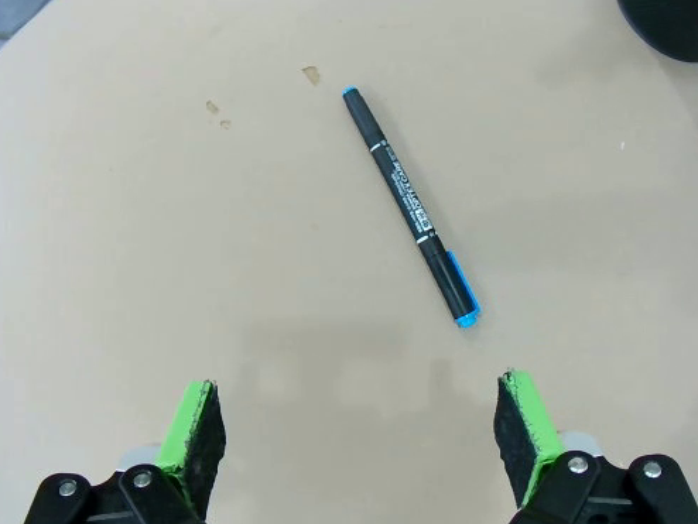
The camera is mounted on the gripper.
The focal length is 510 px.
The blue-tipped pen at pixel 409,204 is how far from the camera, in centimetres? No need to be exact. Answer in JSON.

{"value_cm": 24}

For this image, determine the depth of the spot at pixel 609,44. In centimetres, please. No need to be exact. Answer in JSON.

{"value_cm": 24}

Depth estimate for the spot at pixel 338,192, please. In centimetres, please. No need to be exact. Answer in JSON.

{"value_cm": 26}

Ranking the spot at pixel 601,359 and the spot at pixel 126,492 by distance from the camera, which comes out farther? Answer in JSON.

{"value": "spot at pixel 601,359"}

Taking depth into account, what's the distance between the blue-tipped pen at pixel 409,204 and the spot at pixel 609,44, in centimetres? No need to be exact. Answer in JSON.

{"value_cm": 15}

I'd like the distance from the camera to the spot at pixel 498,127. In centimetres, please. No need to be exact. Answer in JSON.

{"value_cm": 25}

